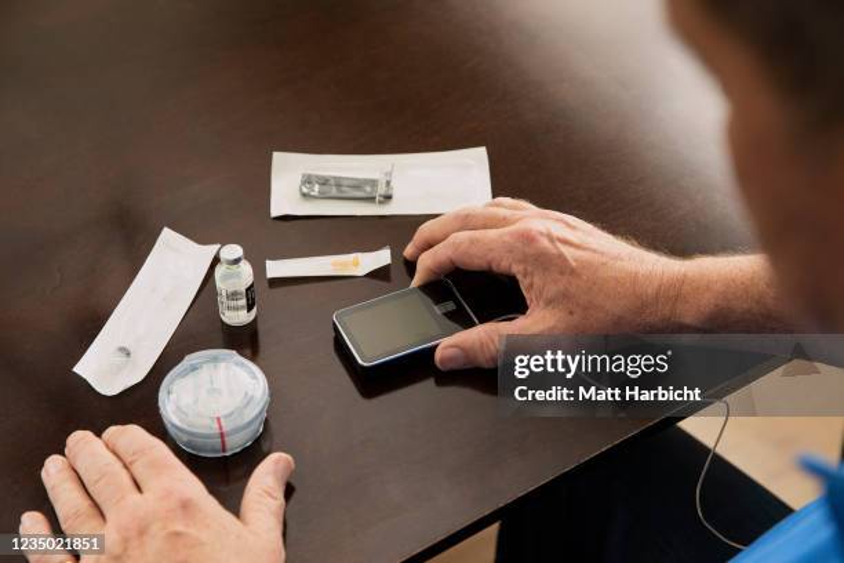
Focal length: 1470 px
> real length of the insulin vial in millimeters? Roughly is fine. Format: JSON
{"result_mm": 48}
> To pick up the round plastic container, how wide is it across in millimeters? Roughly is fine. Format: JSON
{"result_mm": 62}
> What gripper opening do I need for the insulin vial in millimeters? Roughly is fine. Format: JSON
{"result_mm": 22}
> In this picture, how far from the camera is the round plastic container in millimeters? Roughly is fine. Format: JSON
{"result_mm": 839}
